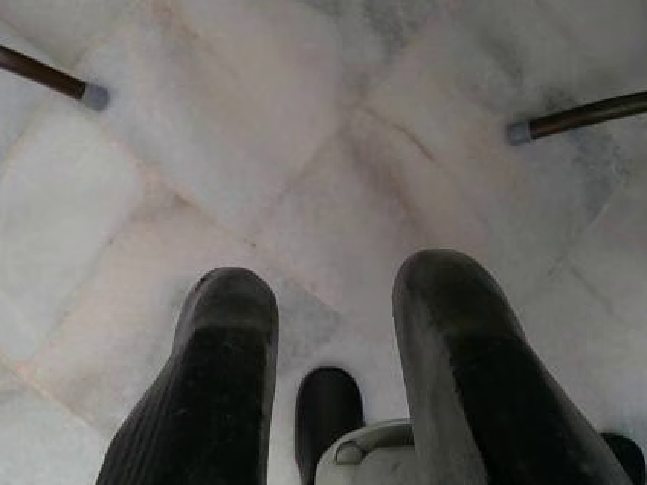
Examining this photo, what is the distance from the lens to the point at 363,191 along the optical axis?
2.240 feet

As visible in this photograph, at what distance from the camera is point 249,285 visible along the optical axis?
0.289 ft

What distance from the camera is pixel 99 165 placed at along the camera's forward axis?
666 millimetres

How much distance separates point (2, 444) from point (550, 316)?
59.4 cm

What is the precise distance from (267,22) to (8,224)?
36.2cm

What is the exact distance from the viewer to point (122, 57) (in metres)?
0.686

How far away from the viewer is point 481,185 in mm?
694

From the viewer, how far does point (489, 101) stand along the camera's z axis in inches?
27.89

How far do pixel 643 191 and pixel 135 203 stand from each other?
0.563m

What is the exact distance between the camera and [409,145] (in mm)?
694

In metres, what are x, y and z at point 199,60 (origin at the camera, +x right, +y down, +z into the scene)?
(-0.139, -0.203, 0.691)

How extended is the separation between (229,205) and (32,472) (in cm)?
34.4

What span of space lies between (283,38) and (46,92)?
0.269m

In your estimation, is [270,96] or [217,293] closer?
[217,293]

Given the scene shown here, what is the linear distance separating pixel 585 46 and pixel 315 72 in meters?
0.314

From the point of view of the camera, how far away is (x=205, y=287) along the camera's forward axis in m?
0.089

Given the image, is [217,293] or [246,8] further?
[246,8]

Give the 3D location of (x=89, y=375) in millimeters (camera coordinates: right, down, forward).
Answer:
(-245, 140, 634)

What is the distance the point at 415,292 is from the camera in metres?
0.096

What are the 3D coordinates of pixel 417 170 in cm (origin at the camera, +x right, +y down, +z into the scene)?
(10.3, -7.9, 69.1)

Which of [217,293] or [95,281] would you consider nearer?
[217,293]
